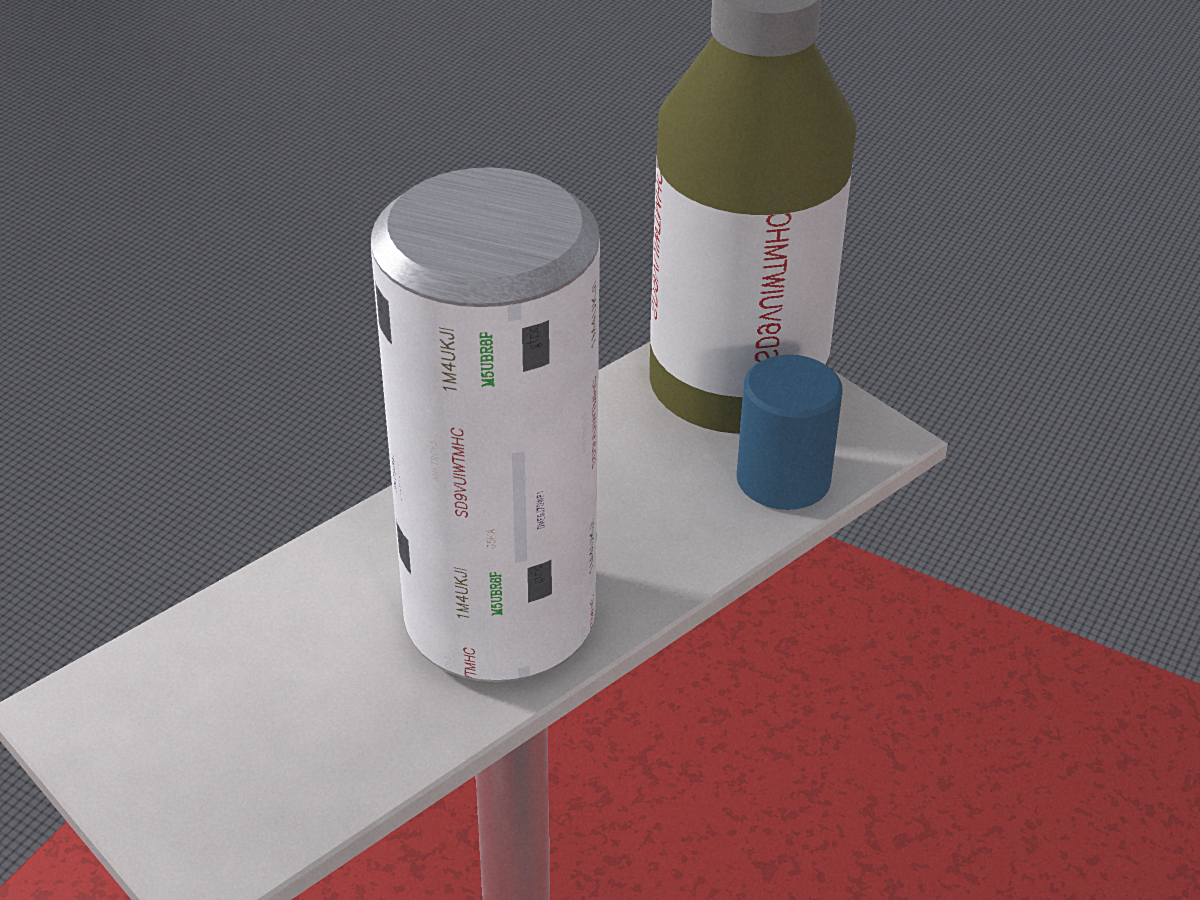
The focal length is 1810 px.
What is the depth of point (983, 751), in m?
0.810
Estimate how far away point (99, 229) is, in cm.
230.9
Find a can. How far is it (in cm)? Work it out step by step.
Position in the image: (491, 416)
Edge pixels: (387, 425), (597, 425)
Size in pixels = 597 − 387 = 210 px
Real size ≈ 5.1 cm
Distance from the camera = focal length × real size ÷ size in pixels = 1810 × 5.1 ÷ 210 = 44.0 cm
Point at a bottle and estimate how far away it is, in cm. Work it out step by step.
Position in the image: (747, 208)
Edge pixels: (655, 211), (845, 220)
Size in pixels = √((845 − 655)² + (220 − 211)²) = 190 px
Real size ≈ 5.6 cm
Distance from the camera = focal length × real size ÷ size in pixels = 1810 × 5.6 ÷ 190 = 53.3 cm
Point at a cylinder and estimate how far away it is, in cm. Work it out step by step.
Position in the image: (788, 431)
Edge pixels: (778, 508), (797, 355)
Size in pixels = √((797 − 778)² + (508 − 355)²) = 154 px
Real size ≈ 4.6 cm
Distance from the camera = focal length × real size ÷ size in pixels = 1810 × 4.6 ÷ 154 = 54.1 cm
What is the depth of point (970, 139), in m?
2.492
